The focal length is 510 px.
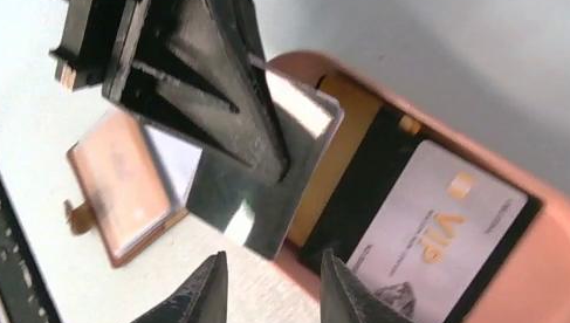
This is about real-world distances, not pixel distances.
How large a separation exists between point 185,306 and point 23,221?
38.3cm

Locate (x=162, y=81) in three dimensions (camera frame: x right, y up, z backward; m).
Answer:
(-0.055, 0.035, -0.227)

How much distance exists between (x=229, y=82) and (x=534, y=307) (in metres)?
0.17

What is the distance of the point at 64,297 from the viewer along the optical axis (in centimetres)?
38.9

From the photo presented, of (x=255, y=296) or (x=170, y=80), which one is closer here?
(x=170, y=80)

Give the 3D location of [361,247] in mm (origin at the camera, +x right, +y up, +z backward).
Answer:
(38, -44, -252)

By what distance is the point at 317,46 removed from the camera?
0.975 feet

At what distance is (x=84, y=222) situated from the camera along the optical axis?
371mm

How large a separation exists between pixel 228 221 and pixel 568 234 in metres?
0.15

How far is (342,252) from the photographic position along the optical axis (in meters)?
0.26

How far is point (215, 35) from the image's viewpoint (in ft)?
0.69

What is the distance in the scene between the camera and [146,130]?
344 millimetres

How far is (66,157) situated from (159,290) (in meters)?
0.14

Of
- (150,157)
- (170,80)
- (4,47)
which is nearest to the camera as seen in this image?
(170,80)

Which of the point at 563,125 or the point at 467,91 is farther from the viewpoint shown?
the point at 467,91

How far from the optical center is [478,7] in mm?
254

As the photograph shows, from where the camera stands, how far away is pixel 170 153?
33.2cm

